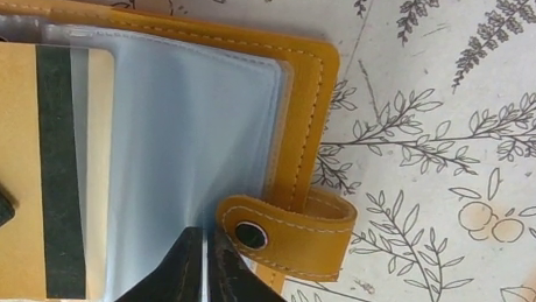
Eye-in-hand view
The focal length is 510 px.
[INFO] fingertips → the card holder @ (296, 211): 2.8 cm.
